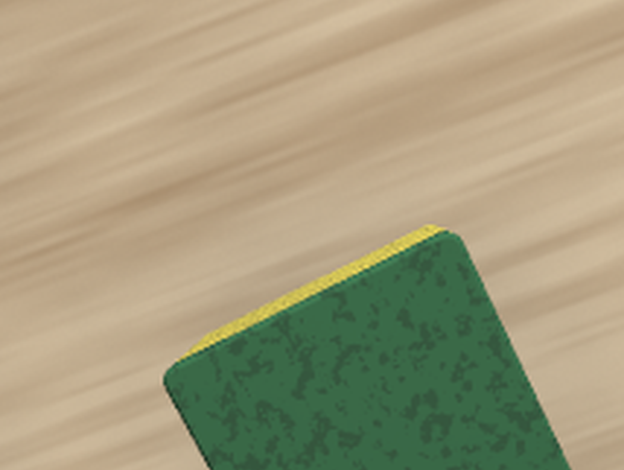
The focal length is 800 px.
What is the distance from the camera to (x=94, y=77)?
0.608 ft

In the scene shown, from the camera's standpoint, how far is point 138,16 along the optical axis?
0.184m

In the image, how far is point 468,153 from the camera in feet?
0.593

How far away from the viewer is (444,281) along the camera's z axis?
0.143m

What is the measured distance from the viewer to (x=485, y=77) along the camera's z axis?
0.590 ft
